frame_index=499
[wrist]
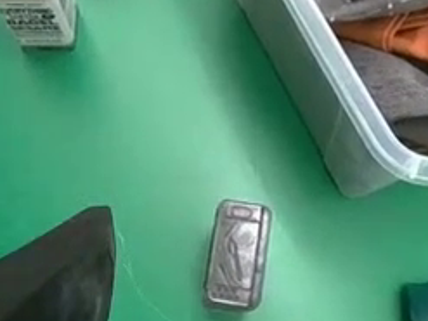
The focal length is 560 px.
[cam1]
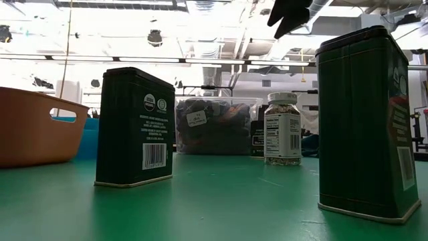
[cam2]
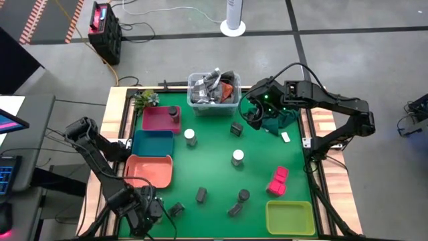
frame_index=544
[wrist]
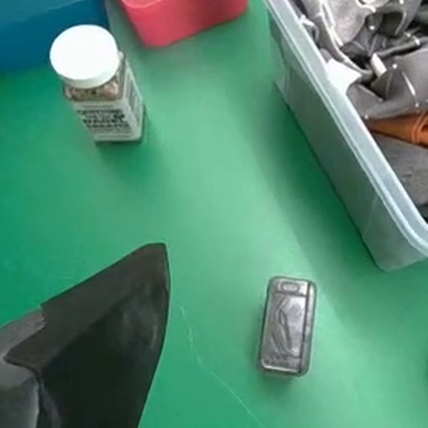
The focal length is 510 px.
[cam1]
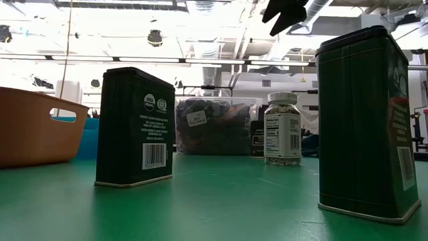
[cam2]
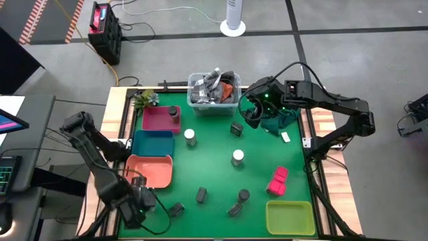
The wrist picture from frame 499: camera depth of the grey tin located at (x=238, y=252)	30.9 cm
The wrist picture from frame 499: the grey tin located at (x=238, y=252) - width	3.1 cm
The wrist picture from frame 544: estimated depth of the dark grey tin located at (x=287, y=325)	31.0 cm
